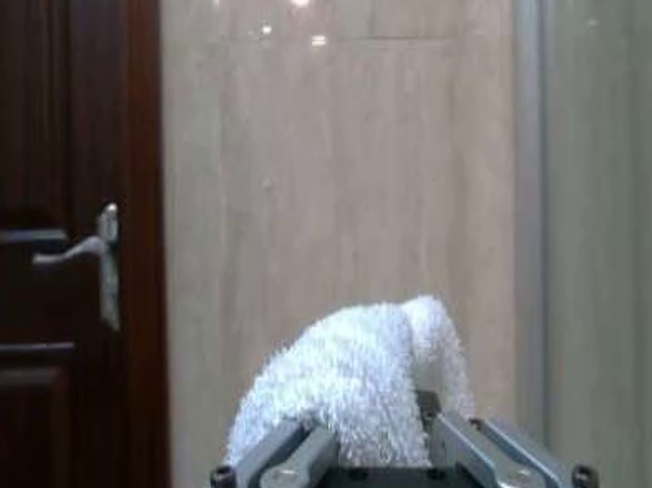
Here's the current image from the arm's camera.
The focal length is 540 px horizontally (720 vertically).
front-most of pixel (384, 78), the towel at (349, 389)	the towel at (349, 389)
pixel (85, 299) vs pixel (135, 27) closest	pixel (135, 27)
dist pixel (85, 299) to the towel at (349, 389)	82.2 cm
